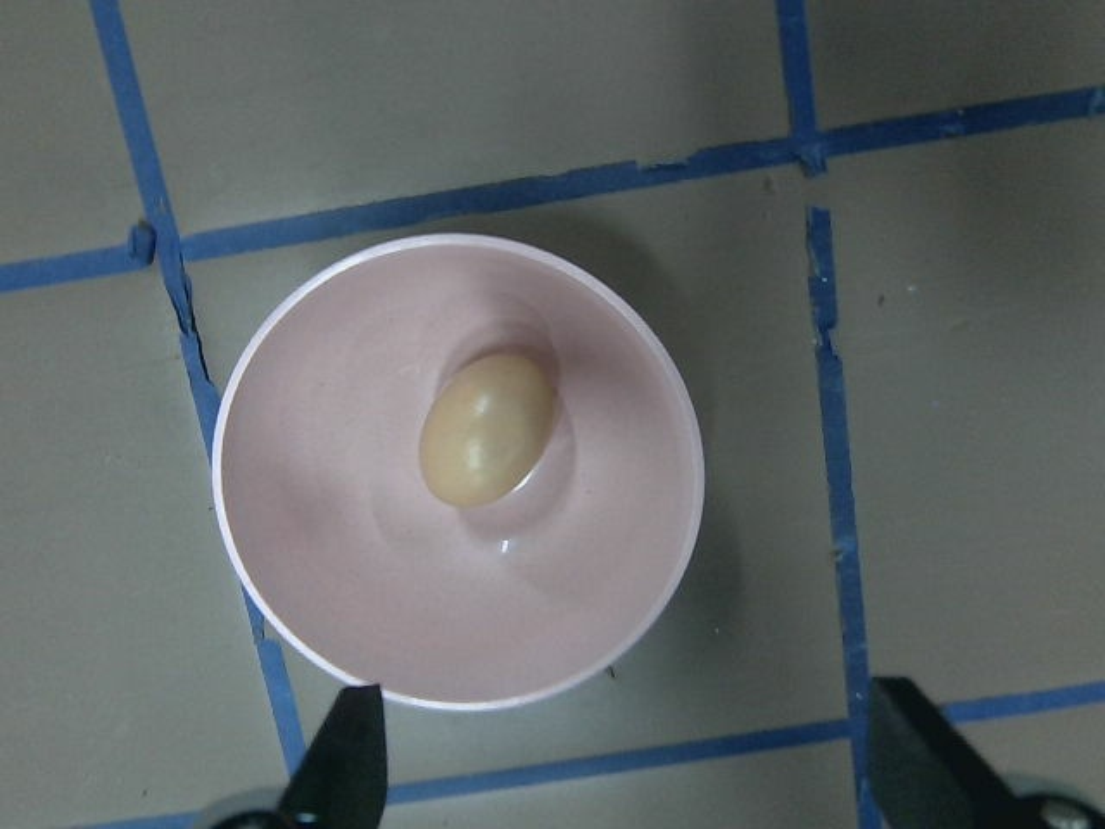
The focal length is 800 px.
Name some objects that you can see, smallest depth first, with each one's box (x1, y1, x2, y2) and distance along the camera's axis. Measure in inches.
brown egg: [420, 354, 556, 508]; 10.9 in
pink bowl: [212, 235, 704, 708]; 11.3 in

